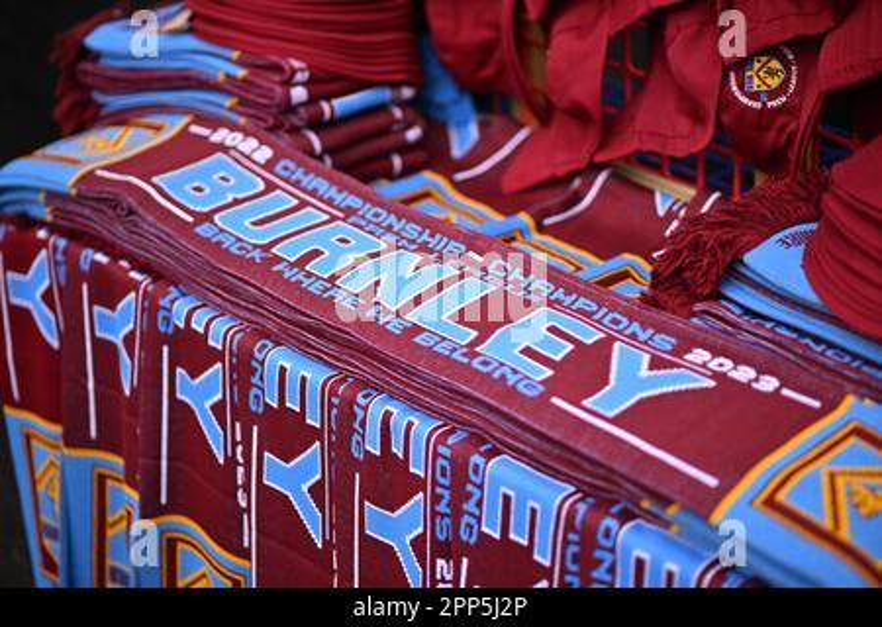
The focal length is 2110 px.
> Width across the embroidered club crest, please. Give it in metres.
Probably around 0.06 metres.
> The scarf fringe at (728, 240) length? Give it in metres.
I'd guess 0.19 metres.
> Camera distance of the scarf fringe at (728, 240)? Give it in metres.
Around 1.78 metres.
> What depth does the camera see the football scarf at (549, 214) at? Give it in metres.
Close to 2.06 metres.
